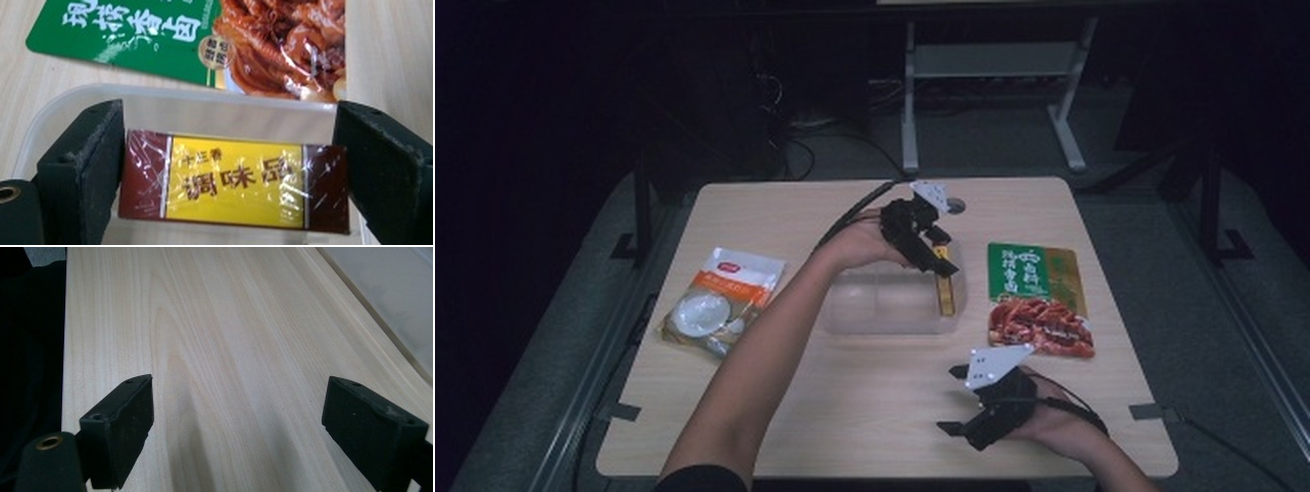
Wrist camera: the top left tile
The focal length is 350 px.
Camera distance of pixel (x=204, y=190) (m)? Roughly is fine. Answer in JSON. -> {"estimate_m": 0.09}
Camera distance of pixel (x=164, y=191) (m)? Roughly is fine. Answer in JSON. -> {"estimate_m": 0.09}
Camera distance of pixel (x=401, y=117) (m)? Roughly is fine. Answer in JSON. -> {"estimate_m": 0.25}
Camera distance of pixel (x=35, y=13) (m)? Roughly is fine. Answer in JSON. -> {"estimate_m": 0.25}
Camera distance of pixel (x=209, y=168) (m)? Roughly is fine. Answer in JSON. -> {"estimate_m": 0.09}
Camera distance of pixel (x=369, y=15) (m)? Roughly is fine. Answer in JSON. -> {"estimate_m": 0.28}
